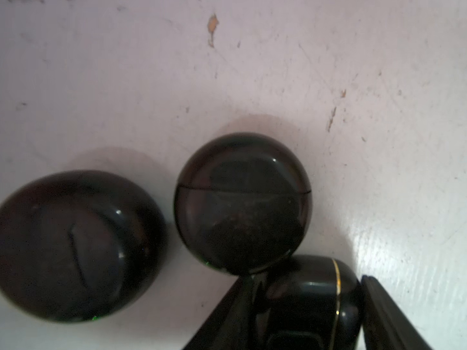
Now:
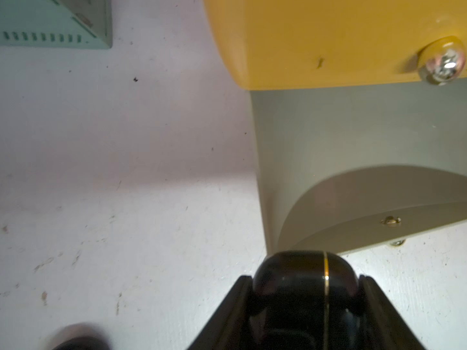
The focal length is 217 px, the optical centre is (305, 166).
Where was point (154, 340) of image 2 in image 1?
[371, 206]
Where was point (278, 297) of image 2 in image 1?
moved
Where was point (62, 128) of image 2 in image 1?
out of view
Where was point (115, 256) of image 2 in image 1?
[358, 6]
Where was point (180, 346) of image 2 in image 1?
[406, 235]
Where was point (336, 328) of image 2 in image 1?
moved
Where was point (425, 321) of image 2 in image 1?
out of view
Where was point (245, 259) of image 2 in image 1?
out of view
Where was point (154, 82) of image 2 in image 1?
out of view
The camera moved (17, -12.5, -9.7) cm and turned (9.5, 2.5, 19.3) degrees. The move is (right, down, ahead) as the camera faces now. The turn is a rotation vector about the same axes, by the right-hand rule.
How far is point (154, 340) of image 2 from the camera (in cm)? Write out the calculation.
Match in image 1: (371, 206)
Lens distortion: small, but non-square pixels can throw off triangulation
Estimated depth ≈ 19.6 cm
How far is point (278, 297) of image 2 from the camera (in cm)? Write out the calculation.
Match in image 1: it moved, so can't triangulate
Estimated depth ≈ 7.8 cm
